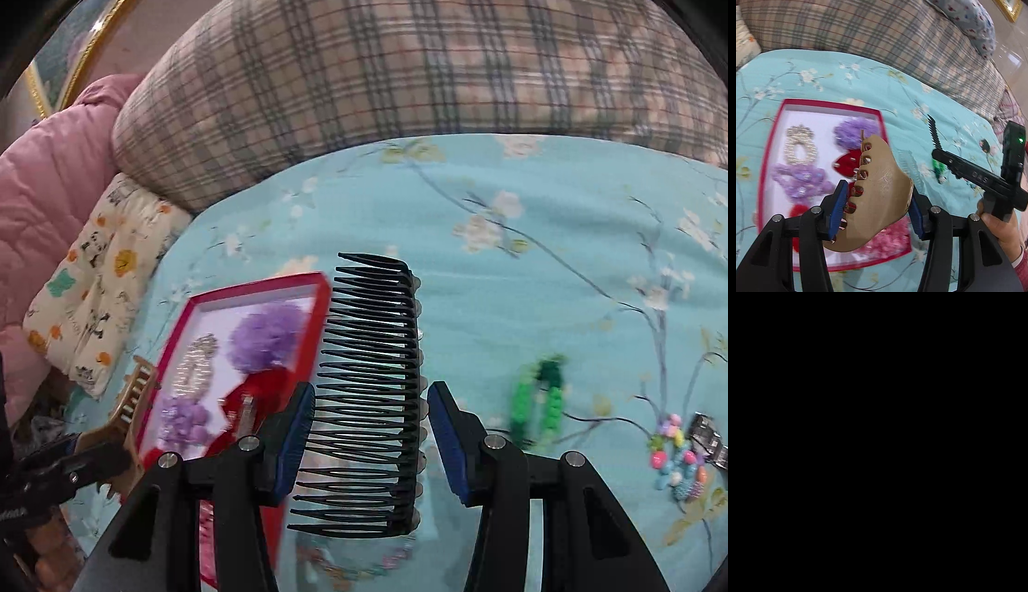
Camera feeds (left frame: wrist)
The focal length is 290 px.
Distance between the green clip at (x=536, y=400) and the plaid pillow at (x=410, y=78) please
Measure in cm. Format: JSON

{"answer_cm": 36.6}

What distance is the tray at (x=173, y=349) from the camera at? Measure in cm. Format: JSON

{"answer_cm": 29.8}

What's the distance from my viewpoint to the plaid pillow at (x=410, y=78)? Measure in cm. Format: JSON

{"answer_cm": 28.0}

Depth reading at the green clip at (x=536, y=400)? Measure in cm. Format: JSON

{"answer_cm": 16.0}

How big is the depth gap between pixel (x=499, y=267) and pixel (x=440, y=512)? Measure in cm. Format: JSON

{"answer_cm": 9.6}

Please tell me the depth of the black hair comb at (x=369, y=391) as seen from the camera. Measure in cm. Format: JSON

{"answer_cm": 11.6}

